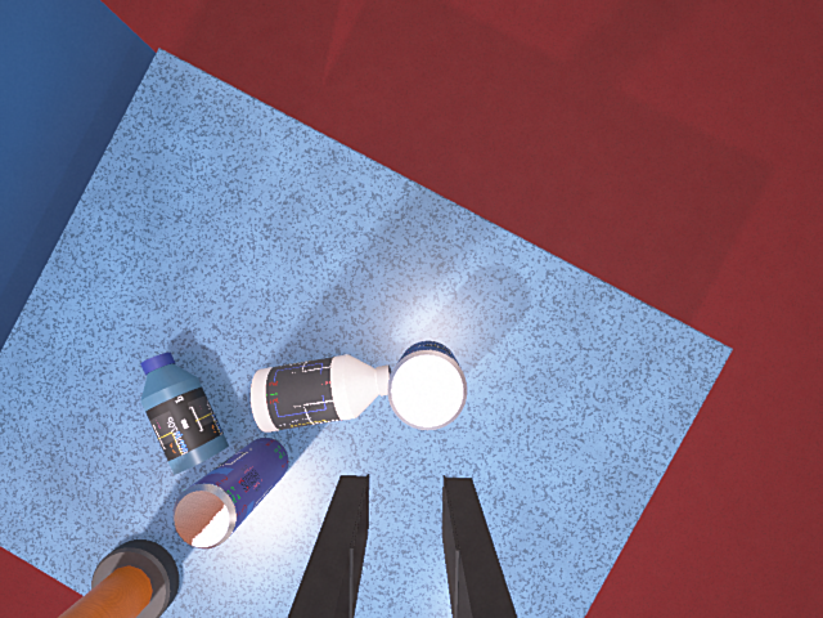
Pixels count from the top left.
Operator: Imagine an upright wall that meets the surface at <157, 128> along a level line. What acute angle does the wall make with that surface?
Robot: about 90°
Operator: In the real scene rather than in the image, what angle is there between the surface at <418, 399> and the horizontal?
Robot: about 0°
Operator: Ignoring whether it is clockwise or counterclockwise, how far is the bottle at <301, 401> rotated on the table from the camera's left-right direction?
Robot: about 10°
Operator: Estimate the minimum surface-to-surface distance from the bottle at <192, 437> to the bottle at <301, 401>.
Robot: about 5.3 cm
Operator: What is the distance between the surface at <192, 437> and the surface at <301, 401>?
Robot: about 12.3 cm
